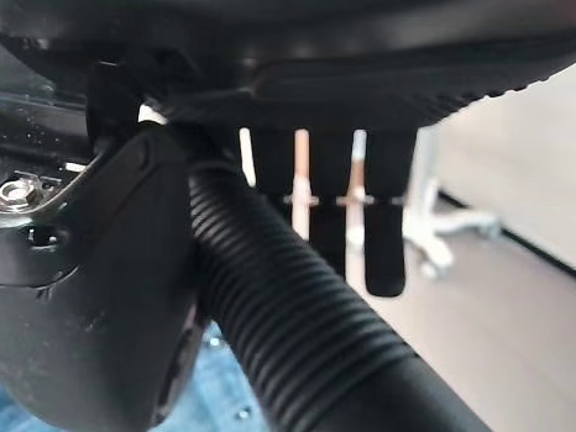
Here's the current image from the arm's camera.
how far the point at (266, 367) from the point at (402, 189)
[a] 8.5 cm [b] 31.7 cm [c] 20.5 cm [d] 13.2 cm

a

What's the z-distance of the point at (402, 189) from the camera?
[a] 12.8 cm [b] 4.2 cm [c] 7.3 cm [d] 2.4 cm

a

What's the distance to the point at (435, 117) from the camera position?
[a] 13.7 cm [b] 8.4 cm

b

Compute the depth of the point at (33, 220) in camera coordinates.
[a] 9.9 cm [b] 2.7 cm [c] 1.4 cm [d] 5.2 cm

d

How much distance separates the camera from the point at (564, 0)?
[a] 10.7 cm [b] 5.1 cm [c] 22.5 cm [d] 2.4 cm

b

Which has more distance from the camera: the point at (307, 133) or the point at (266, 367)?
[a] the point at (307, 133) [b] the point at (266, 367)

a

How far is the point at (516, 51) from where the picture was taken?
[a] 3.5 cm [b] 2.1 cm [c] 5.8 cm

c

